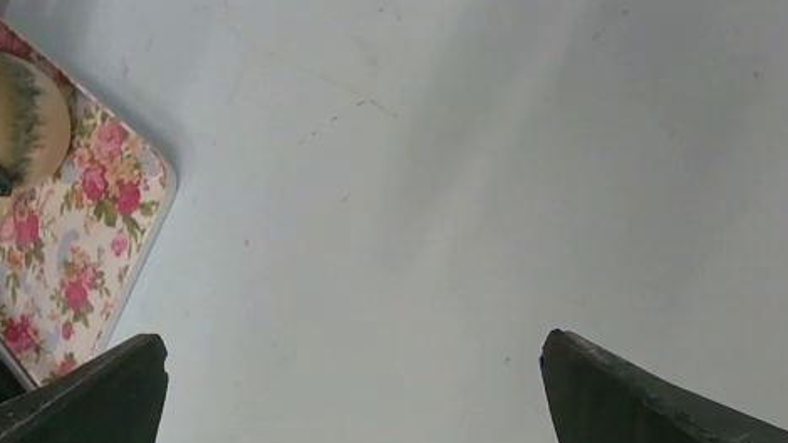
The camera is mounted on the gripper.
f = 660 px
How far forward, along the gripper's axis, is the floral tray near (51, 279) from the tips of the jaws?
0.236 m
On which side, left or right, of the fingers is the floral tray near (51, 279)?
left
